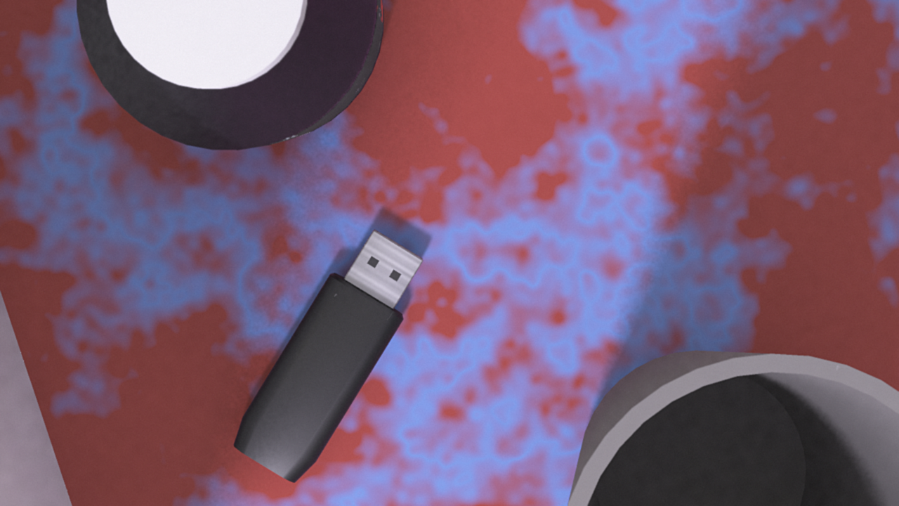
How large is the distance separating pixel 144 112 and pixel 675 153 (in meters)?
0.139

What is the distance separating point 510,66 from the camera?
19.95 inches

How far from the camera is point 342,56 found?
1.334 feet

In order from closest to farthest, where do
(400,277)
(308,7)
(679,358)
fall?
(308,7) → (679,358) → (400,277)

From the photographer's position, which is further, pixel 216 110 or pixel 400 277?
pixel 400 277

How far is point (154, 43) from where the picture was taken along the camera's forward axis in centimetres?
37.2

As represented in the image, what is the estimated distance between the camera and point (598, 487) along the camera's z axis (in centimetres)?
50.8

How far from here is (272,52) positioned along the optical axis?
0.373 meters

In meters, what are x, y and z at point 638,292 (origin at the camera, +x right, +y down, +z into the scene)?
(0.039, 0.008, 0.510)

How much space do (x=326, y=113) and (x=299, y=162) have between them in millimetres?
86

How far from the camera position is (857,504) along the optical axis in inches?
18.47

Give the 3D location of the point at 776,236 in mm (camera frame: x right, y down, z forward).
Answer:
(68, -3, 509)

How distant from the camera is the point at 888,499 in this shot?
0.448m

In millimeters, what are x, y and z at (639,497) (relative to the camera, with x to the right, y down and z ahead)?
(39, 51, 508)

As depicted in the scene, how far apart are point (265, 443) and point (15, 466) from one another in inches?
2.22

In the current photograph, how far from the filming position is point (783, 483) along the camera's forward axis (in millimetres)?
509

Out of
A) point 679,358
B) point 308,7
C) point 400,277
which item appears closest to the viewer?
point 308,7

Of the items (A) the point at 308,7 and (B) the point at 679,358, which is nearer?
(A) the point at 308,7

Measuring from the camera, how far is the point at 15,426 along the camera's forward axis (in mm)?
480

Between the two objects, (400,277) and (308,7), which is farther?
(400,277)

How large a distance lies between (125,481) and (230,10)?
166 mm

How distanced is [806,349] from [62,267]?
15.6cm

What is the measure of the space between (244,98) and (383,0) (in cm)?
11.5
